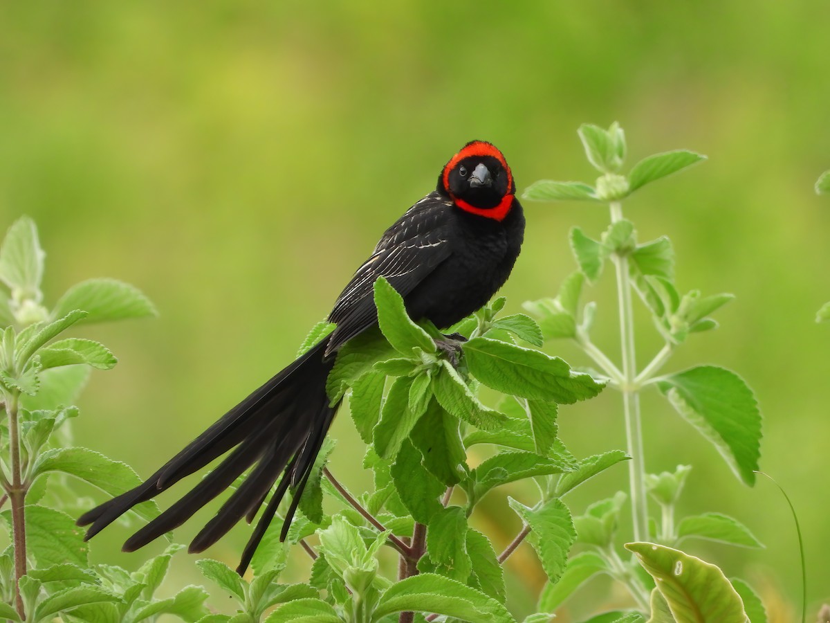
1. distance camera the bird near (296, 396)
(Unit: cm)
67.6 cm.
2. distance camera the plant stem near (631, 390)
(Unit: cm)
73.4 cm.
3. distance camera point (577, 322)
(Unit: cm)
74.5 cm.
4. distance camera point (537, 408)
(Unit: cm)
55.8 cm.
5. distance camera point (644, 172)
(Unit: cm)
72.7 cm.
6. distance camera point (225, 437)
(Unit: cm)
64.0 cm.
